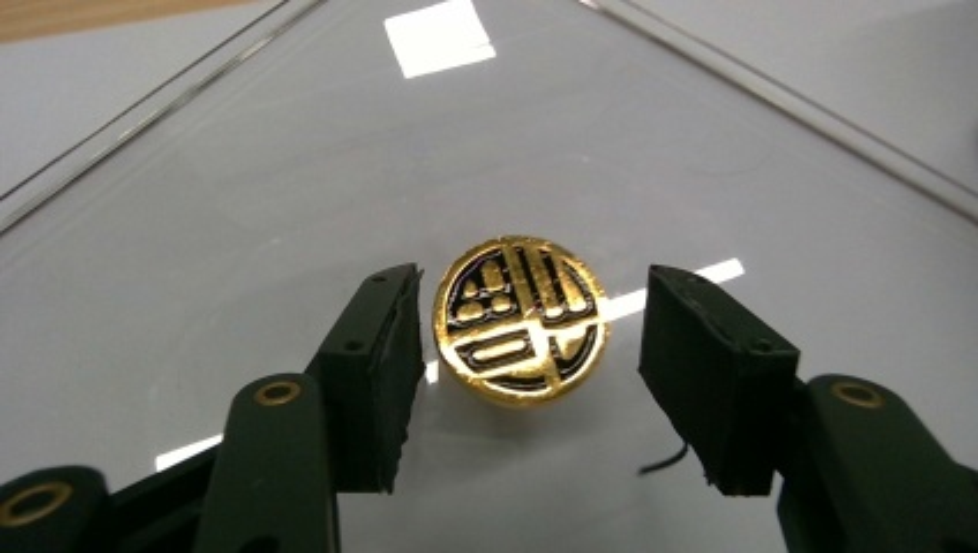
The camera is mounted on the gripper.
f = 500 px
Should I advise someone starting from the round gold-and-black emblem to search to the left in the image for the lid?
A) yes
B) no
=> A)
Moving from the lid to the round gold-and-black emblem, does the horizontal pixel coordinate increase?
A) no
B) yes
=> B)
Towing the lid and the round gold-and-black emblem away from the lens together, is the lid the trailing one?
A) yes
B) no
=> B)
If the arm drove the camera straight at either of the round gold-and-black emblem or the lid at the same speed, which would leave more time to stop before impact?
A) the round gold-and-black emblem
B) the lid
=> B)
